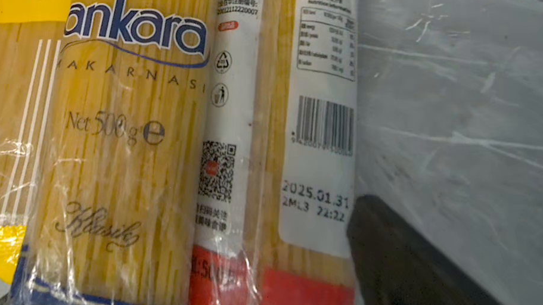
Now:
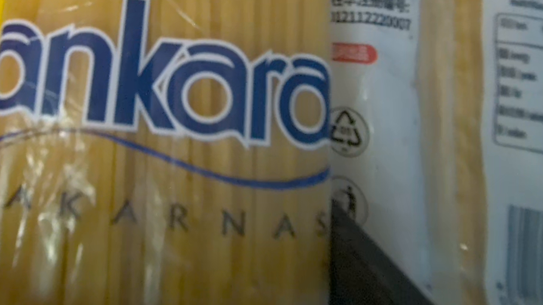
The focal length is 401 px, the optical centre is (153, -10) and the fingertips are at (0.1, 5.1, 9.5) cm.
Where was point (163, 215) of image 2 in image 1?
[125, 70]
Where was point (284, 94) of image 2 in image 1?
[179, 31]
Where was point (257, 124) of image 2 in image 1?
[165, 40]
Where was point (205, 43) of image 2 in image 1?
[147, 10]
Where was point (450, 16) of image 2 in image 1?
[278, 8]
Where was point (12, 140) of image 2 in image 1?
[71, 45]
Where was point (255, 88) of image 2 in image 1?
[165, 27]
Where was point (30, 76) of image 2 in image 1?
[79, 22]
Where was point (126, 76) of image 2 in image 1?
[115, 21]
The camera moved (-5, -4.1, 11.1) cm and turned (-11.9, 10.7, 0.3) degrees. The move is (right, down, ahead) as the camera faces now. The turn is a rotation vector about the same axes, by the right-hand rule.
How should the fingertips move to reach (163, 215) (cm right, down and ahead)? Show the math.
Match in image 1: (125, 70)
Lens distortion: small
Without the rotation = (125, 70) rotated by (11.9, -10.7, -0.3) degrees = (49, -13)
Disparity in y = -13 - 215 = -228 px
Pixels from centre = -13 - (-10) = -3 px
Depth = (focal length * move down - pixels from centre * move ahead) / disparity = (401 * (-4.1) - (-3) * 11.1) / (-228) = (-1644.1 - (-33.3)) / (-228) = -1610.8 / (-228) = 7.1 cm
Right of the camera: about 0.2 cm
Down from the camera: about 3.7 cm
Offset = (right, down, depth) - fingertips = (0.2, 3.7, 7.1) - (0.1, 5.1, 9.5) = (0.1, -1.4, -2.4) cm
Is that point where the fingertips would close? no
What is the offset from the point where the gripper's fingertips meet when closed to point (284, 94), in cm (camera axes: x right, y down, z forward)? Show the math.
Match in image 1: (179, 31)
Lens distortion: small
Without the rotation = (179, 31) rotated by (11.9, -10.7, -0.3) degrees = (104, -53)
Disparity in x = 104 - 284 = -180 px
Pixels from centre = 104 - 153 = -49 px
Depth = (focal length * move right - pixels from centre * move ahead) / disparity = (401 * (-5) - (-49) * 11.1) / (-180) = (-2005 - (-543.9)) / (-180) = -1461.1 / (-180) = 8.1 cm
Right of the camera = (x - centre x) * depth / focal length = (284 - 153) * 8.1 / 401 = 2.6 cm
Down from the camera = (y - centre y) * depth / focal length = (94 - (-10)) * 8.1 / 401 = 2.1 cm
Offset = (right, down, depth) - fingertips = (2.6, 2.1, 8.1) - (0.1, 5.1, 9.5) = (2.5, -3.0, -1.4) cm
Is that point where the fingertips would close? no
